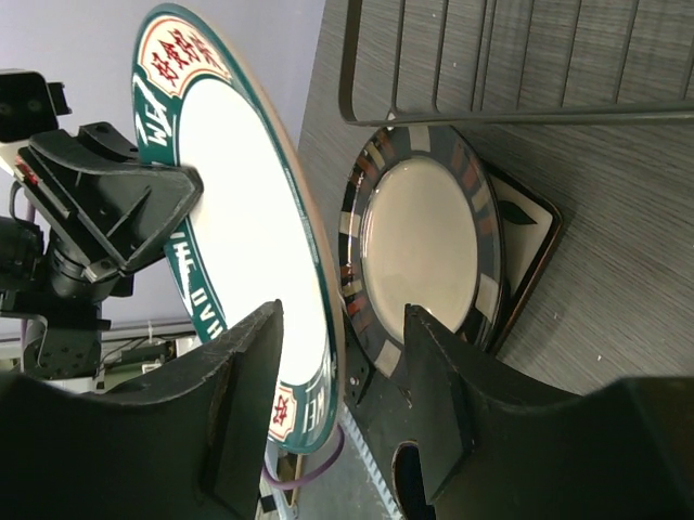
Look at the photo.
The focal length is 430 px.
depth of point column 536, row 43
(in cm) Looks like 27.0 cm.
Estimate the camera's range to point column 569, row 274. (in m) It's about 0.255 m away.
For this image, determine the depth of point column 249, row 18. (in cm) About 57.2 cm.
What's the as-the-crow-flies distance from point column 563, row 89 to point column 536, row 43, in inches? I get 1.7 in.
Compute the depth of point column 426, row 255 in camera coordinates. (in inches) Estimated at 13.6 in.
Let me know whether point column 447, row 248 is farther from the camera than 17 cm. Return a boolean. true
